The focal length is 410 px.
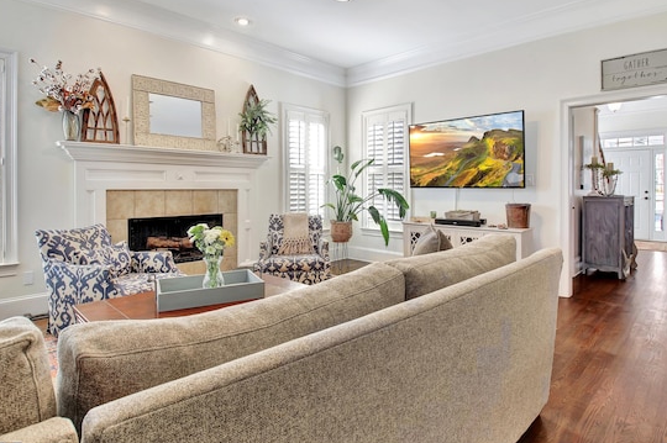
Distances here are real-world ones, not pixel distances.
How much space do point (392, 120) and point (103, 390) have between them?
17.8ft

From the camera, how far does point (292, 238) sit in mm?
4289

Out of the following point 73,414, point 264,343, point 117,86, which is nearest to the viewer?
point 73,414

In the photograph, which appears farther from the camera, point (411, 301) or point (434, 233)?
point (434, 233)

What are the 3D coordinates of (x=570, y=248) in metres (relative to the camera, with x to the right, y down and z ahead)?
(2.49, 0.28, 4.27)

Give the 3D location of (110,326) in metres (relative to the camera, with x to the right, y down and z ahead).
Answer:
(-0.45, 0.21, 0.83)

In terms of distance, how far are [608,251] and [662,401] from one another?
336 centimetres

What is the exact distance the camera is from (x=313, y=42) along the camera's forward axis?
16.5ft

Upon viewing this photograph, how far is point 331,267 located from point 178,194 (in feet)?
7.78

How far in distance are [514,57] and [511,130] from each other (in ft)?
2.79

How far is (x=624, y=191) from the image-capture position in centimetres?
843

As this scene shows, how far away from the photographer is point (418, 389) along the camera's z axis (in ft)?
3.63

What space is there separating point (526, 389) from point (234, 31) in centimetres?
465

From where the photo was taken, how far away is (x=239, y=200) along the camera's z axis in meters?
4.95

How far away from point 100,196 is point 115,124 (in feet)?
2.36

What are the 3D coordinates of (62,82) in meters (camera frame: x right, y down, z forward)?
(-2.41, -1.24, 3.60)

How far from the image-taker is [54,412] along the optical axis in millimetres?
701

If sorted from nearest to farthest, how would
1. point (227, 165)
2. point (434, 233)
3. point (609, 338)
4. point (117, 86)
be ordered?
point (434, 233) → point (609, 338) → point (117, 86) → point (227, 165)

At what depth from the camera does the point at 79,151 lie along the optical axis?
3.68 meters

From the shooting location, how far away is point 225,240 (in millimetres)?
2403

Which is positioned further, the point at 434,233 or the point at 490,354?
the point at 434,233

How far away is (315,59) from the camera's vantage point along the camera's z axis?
18.6 ft

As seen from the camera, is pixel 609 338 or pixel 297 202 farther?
pixel 297 202
